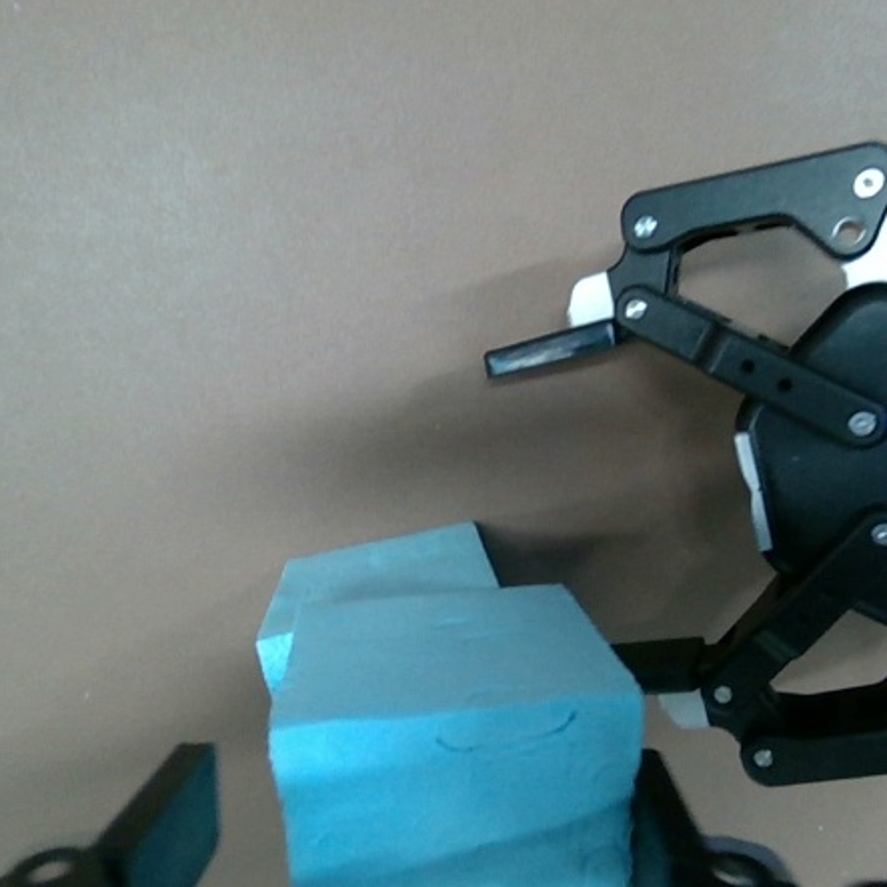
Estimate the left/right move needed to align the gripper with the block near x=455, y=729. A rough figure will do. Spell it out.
Eight millimetres right
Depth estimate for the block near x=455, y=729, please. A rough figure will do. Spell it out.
One hundred twenty-six millimetres
